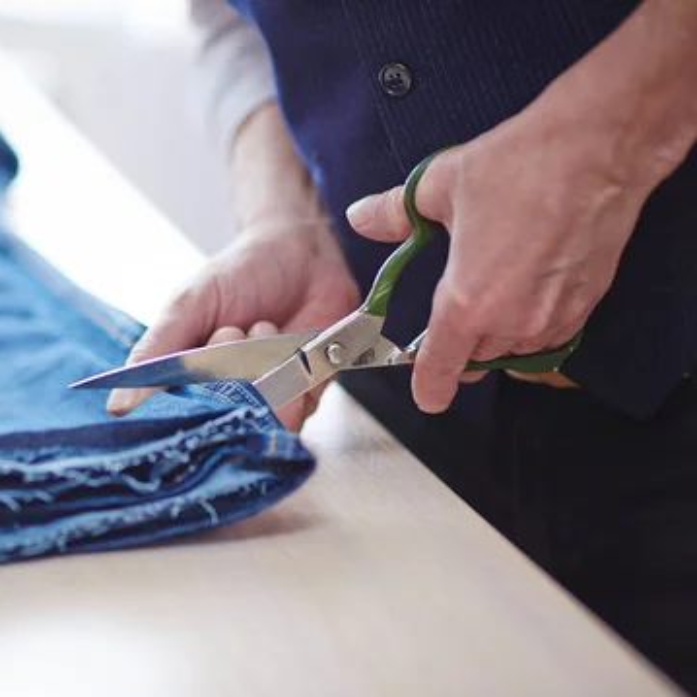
Judging from the image, the scissor blade seen at column 204, row 364 is about 101mm long.
The real-world width of the scissors is close to 90mm.
The scissor blade seen at column 204, row 364 lies at a distance from the scissors seen at column 323, row 346 of about 48mm.
